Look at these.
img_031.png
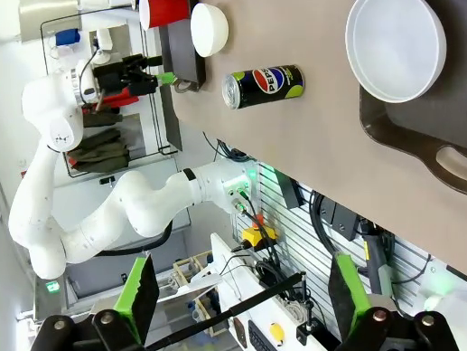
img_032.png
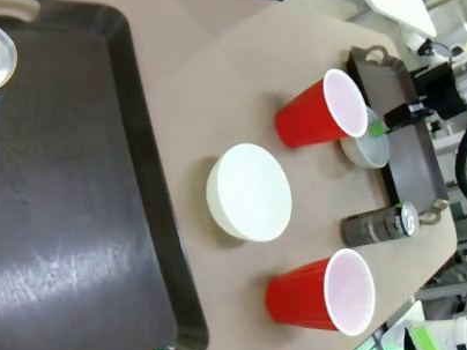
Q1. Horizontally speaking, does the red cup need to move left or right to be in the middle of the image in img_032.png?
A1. left

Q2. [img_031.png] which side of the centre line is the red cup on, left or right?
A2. left

